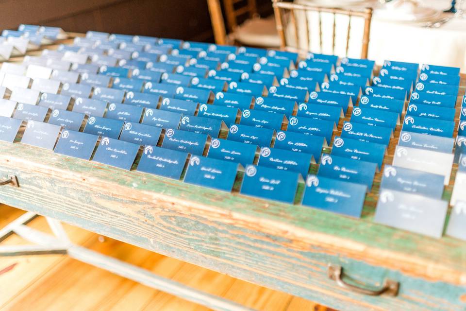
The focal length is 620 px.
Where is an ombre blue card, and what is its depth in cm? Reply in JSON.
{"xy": [412, 181], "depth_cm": 82.7}
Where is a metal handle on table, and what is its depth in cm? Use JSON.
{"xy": [384, 289], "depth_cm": 80.5}
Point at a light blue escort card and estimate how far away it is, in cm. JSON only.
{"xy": [411, 212], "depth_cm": 79.2}
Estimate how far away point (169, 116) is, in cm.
106.1
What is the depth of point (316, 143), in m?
0.927
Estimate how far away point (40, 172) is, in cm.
106.0
